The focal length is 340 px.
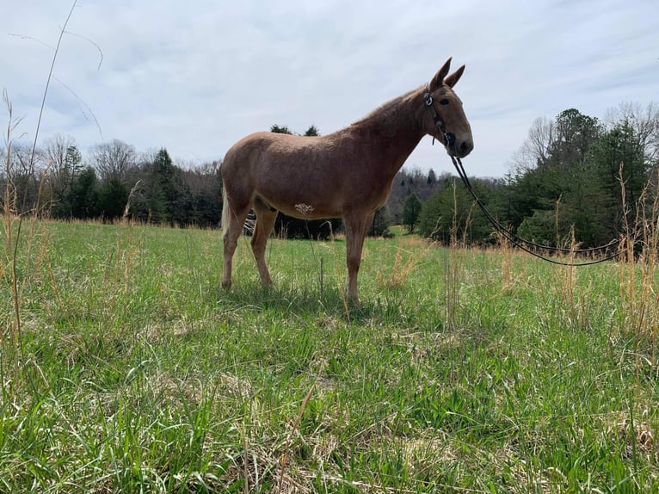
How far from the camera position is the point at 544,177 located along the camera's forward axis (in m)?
31.2

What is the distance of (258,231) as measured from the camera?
4930mm

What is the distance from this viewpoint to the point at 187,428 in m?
1.40

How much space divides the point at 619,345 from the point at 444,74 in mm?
2960

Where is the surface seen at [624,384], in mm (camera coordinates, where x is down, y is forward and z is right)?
(789, 1981, 1694)

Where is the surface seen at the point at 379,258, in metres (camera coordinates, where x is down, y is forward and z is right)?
(0.30, 8.93, 1.30)

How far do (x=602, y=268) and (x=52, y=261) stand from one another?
9127mm

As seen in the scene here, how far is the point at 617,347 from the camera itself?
248 centimetres

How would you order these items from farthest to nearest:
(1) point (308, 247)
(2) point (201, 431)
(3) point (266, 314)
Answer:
(1) point (308, 247) > (3) point (266, 314) > (2) point (201, 431)

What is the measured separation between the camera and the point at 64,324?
105 inches

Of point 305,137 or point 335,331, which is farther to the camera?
point 305,137

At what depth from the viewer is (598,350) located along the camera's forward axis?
245cm

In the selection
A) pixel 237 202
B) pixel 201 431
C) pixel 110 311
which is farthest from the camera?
pixel 237 202

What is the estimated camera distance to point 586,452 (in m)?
1.44

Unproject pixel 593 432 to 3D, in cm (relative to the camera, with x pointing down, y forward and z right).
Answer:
(84, 157, 120)

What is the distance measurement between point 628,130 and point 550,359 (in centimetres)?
3162

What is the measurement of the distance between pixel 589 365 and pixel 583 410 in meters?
0.61

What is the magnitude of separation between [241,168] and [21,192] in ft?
7.47

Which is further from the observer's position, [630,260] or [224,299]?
[224,299]

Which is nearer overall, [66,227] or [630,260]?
[630,260]

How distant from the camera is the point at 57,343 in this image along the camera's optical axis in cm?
226

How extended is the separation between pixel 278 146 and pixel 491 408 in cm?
376

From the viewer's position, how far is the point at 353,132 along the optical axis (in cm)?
418
